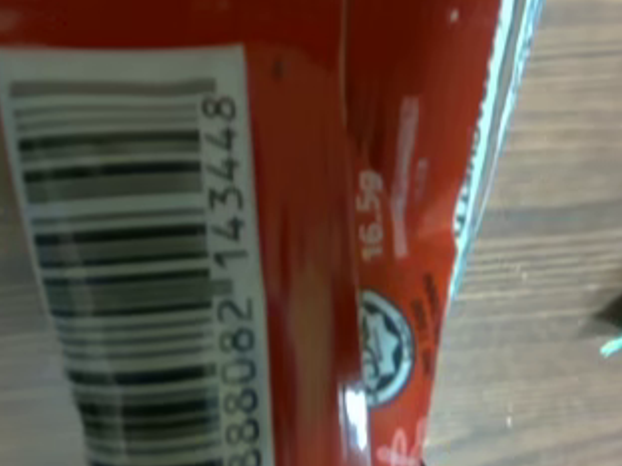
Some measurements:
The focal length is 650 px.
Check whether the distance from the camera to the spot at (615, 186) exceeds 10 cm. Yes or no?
yes

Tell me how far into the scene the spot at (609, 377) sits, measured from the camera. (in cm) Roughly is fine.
25

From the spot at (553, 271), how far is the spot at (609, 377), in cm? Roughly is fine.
6

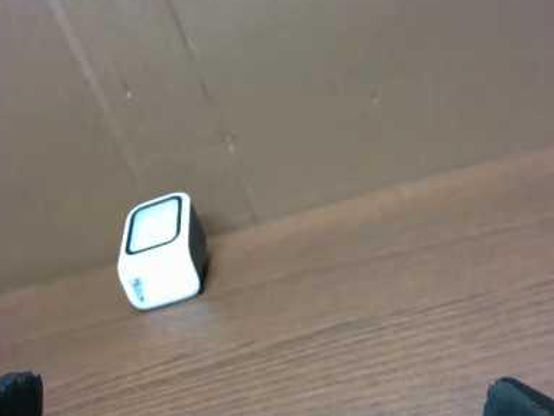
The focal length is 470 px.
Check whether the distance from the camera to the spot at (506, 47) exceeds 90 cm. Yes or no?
no

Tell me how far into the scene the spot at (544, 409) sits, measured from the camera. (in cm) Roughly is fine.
8

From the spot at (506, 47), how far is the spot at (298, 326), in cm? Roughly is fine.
38

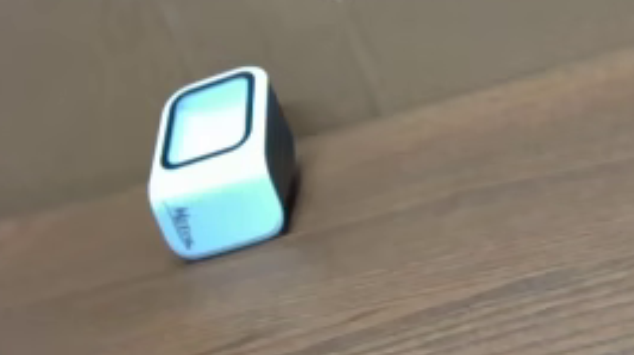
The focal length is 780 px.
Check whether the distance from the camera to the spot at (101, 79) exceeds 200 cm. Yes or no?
no

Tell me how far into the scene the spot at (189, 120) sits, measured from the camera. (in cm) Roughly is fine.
58

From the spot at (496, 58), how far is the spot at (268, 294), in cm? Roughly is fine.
27

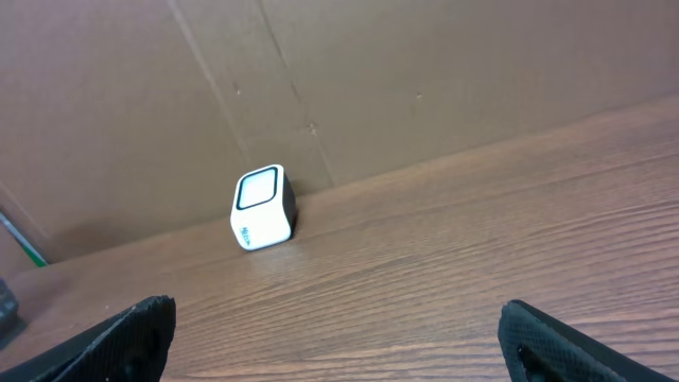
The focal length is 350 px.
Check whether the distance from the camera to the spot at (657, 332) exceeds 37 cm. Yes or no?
no

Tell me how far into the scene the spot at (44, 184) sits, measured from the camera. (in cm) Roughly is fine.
78

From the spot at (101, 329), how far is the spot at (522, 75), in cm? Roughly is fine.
60

